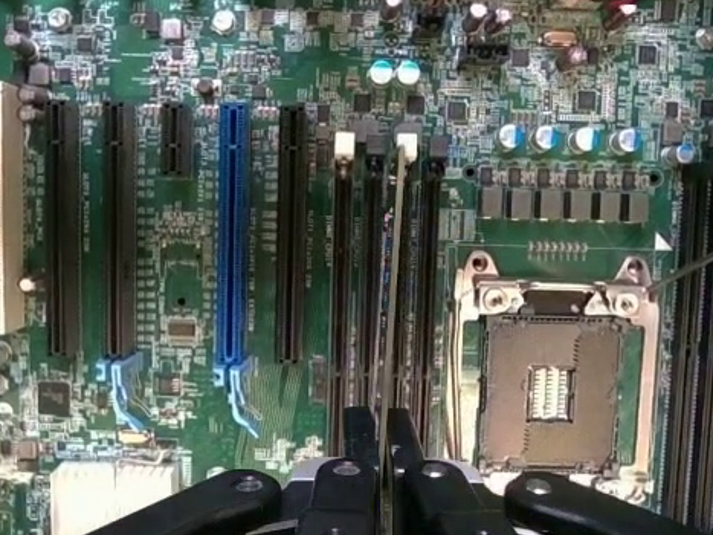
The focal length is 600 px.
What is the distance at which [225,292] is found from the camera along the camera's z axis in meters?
0.208

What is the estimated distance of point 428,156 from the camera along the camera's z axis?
19.7cm

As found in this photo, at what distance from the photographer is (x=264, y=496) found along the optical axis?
100 millimetres

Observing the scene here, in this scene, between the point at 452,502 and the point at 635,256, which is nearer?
the point at 452,502

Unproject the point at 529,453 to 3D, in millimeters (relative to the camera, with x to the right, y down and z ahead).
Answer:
(63, 68, 223)

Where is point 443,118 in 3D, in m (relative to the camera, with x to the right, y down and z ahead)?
(0.031, -0.053, 0.214)

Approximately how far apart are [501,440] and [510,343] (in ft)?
0.119

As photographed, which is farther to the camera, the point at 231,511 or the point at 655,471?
the point at 655,471

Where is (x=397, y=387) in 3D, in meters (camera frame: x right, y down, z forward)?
(0.015, 0.043, 0.218)

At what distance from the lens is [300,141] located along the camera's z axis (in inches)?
8.09

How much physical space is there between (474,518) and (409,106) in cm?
15.4

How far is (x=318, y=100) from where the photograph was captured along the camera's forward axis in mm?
212

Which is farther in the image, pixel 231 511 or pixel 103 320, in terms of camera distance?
pixel 103 320

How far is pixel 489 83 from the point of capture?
0.214 metres

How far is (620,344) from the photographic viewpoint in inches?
8.73

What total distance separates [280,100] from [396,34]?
0.047 m

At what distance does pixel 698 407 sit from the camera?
226 millimetres

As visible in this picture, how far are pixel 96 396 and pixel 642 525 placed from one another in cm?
18.8

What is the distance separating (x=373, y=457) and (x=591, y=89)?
0.159 m

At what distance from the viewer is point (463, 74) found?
213 mm

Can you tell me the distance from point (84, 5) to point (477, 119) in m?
0.145
